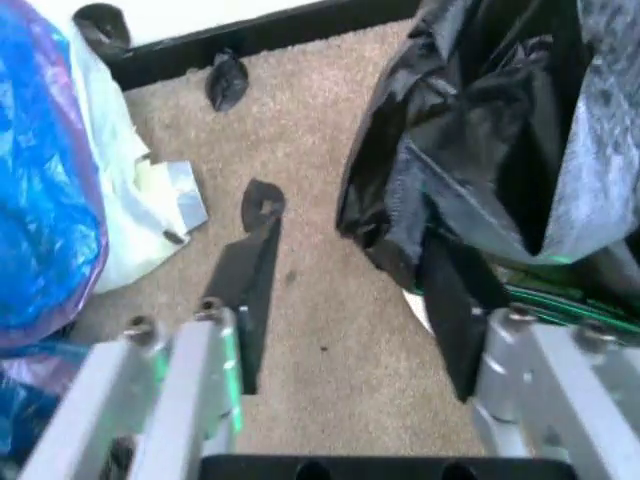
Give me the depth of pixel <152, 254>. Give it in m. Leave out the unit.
0.399
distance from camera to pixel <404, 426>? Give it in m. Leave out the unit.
0.369
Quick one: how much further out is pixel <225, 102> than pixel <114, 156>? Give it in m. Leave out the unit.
0.138
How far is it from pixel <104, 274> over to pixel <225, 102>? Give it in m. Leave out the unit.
0.251
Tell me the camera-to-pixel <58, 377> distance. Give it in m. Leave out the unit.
0.316
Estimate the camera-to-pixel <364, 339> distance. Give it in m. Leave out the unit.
0.399
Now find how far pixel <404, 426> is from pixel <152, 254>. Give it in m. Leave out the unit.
0.340
